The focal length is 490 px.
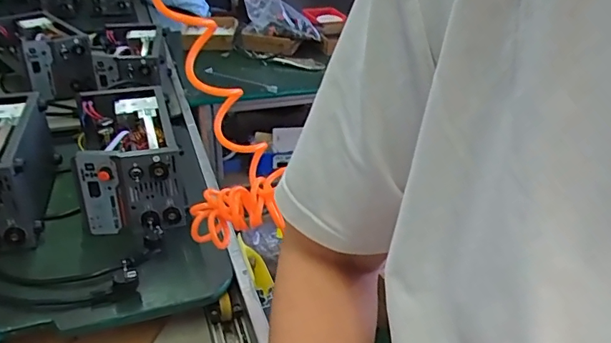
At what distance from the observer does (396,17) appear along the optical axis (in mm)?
226

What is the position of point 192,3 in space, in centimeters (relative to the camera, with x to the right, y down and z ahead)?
(-54.6, -81.2, 239.3)

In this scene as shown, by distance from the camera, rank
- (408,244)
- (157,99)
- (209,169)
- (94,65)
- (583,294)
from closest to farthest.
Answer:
1. (583,294)
2. (408,244)
3. (157,99)
4. (209,169)
5. (94,65)

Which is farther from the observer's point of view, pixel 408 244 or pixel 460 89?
pixel 408 244

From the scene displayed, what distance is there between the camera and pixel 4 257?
2.563ft

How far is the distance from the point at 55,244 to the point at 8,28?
0.832m

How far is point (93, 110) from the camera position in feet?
3.111

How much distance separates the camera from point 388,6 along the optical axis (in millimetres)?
228

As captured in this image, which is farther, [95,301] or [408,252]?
[95,301]

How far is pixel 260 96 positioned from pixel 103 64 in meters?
0.442

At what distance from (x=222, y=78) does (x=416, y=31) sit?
1.336 metres

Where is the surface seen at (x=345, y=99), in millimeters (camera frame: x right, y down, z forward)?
(22, -39, 268)

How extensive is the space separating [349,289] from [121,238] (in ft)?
1.958

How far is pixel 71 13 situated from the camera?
1962 mm

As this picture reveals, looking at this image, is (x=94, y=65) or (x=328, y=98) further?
(x=94, y=65)

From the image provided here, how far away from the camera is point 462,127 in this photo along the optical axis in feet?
0.668

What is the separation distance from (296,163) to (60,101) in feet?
3.800

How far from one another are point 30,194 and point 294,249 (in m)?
0.633

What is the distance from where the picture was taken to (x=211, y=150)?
1.456m

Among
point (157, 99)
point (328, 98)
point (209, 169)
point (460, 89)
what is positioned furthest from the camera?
point (209, 169)

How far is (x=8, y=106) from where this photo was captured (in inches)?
35.62

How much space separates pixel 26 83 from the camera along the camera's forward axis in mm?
1351

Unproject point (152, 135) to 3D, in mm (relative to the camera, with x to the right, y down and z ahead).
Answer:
(-279, -66, 903)
